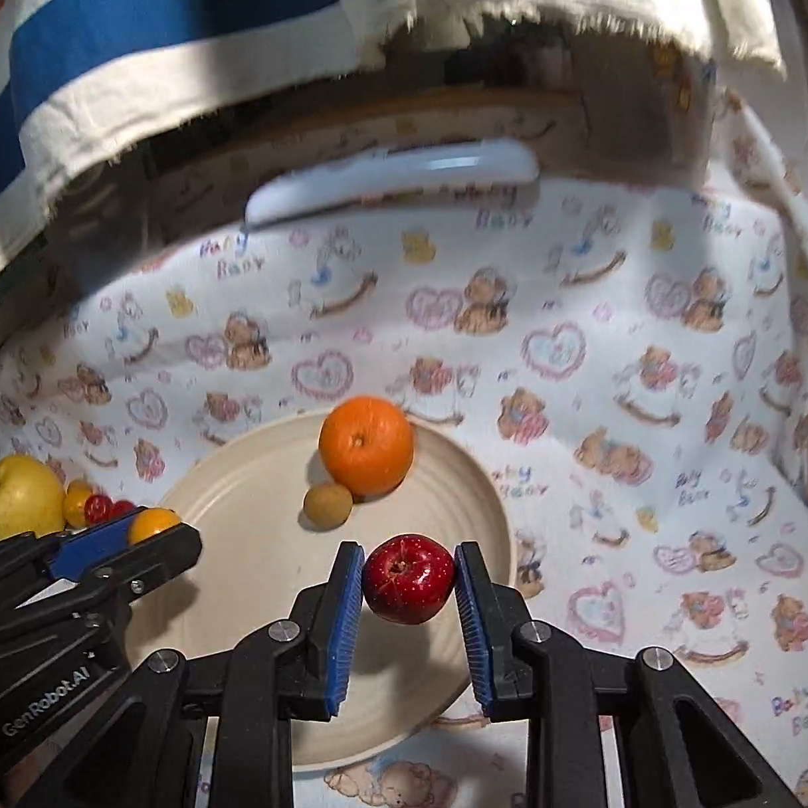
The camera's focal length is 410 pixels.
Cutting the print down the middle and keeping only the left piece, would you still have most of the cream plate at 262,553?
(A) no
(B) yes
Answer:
B
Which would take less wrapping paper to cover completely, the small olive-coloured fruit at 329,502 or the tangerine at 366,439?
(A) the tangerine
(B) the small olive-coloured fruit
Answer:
B
